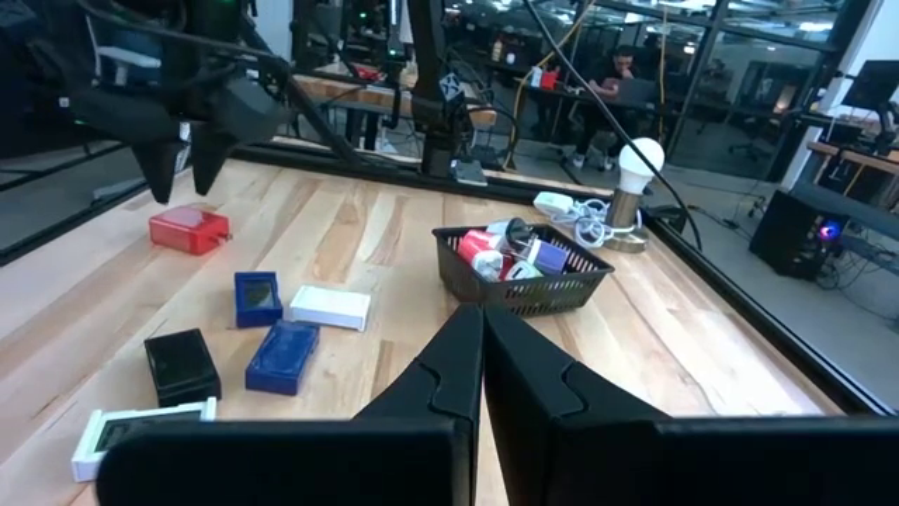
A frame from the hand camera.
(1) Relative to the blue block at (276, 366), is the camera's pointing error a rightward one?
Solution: Yes.
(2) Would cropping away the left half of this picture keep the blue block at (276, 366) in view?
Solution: No.
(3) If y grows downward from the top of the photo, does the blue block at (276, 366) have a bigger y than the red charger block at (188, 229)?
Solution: Yes.
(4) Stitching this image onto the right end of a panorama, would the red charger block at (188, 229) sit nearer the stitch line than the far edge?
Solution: Yes.
